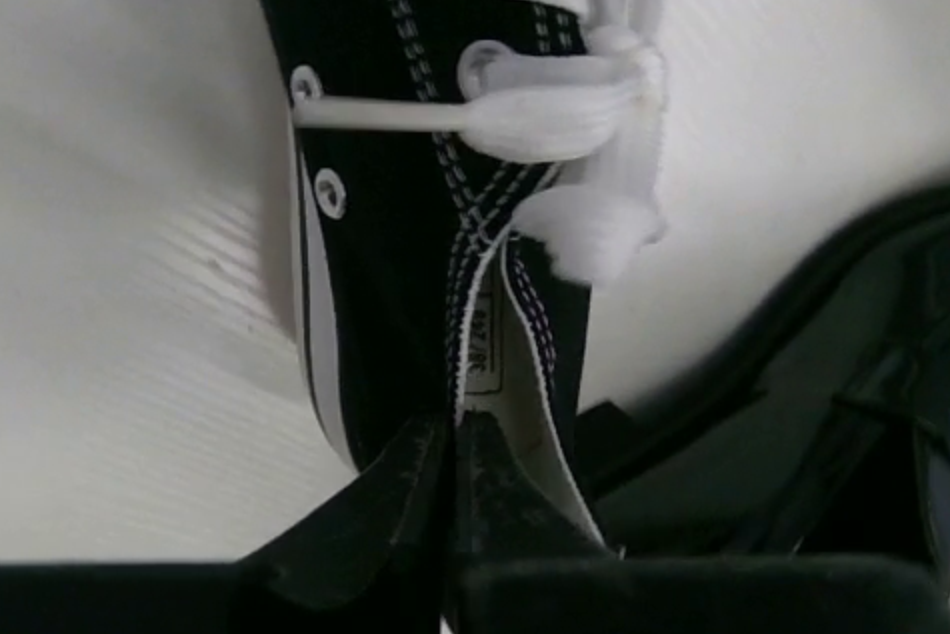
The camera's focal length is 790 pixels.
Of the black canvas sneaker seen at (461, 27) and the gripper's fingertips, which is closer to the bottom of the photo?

The gripper's fingertips are nearer the bottom of the photo than the black canvas sneaker seen at (461, 27).

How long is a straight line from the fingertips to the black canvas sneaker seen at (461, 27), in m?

0.071 m away.

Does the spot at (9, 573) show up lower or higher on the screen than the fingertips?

The spot at (9, 573) is lower in the picture.

